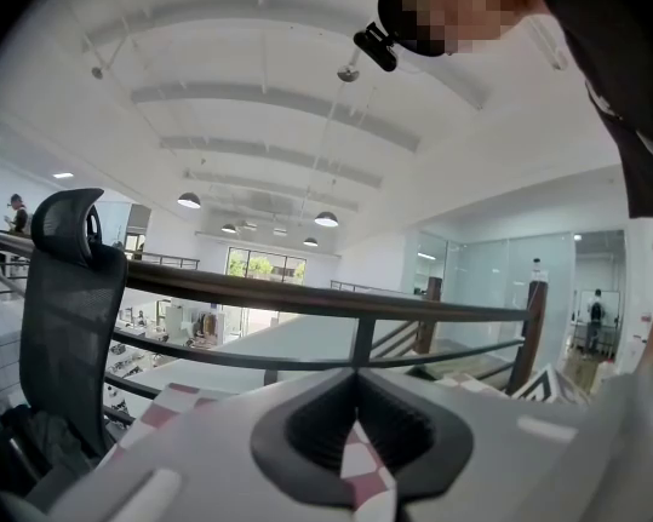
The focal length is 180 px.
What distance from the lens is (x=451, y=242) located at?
3686 millimetres

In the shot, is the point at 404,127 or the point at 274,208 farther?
the point at 274,208

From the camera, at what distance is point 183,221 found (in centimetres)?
503.1

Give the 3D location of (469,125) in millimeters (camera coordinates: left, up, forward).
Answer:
(-1896, 1961, 1791)

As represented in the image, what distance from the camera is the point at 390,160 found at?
3.400 meters

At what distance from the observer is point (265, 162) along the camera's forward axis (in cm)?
396.4

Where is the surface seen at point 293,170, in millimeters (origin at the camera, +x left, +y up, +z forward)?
(792, 2137, 4131)

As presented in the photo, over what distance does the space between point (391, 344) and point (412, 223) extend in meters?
2.022

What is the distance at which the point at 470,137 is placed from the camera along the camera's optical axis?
5.853 feet

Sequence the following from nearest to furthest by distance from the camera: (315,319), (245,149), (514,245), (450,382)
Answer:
(450,382), (315,319), (514,245), (245,149)

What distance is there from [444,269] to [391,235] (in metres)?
1.458

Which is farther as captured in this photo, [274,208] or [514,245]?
[274,208]

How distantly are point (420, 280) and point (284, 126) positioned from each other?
4.223 m

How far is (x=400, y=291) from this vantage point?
10.570 ft

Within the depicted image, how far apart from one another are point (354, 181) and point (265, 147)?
6.780ft

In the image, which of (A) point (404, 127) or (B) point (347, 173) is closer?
(A) point (404, 127)

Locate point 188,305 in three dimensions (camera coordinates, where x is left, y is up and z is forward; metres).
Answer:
(4.562, -1.364, 5.248)

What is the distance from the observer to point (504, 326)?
2272 millimetres

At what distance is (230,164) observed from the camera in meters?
4.068

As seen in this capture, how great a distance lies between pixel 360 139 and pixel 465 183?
6.662 feet

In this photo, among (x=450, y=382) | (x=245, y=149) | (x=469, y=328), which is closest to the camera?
(x=450, y=382)

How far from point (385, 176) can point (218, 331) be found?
638.1 cm

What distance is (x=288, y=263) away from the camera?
18.811 ft
